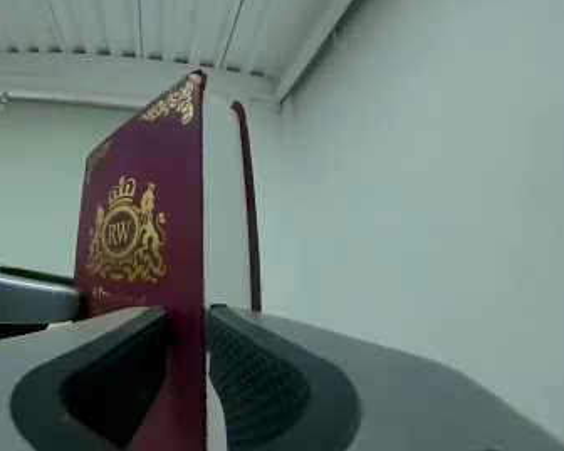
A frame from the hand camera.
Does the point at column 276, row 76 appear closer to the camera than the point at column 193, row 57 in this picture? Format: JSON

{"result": false}

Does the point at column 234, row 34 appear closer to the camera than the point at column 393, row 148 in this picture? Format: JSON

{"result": false}

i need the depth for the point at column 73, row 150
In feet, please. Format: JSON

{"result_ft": 5}

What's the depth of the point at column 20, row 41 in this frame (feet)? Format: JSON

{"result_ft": 3}

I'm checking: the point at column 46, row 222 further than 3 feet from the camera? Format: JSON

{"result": true}

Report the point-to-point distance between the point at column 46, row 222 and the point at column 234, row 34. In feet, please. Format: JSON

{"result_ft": 7}

